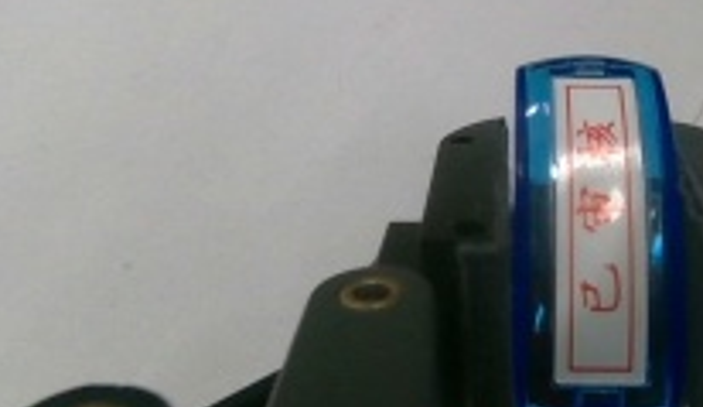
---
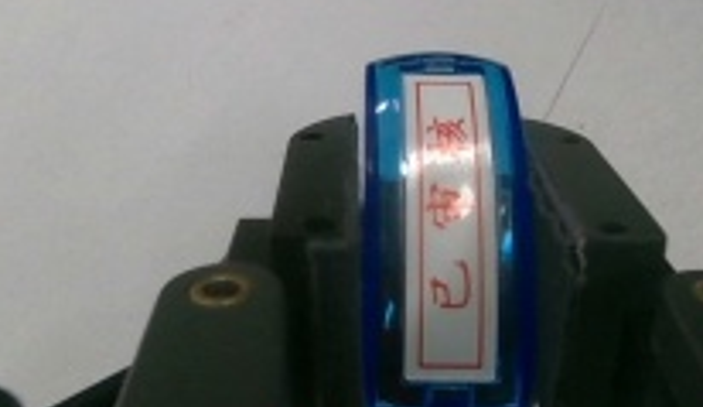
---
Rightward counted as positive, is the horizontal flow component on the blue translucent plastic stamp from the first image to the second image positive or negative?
negative
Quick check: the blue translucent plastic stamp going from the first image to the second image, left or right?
left
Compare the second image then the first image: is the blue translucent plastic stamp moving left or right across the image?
right
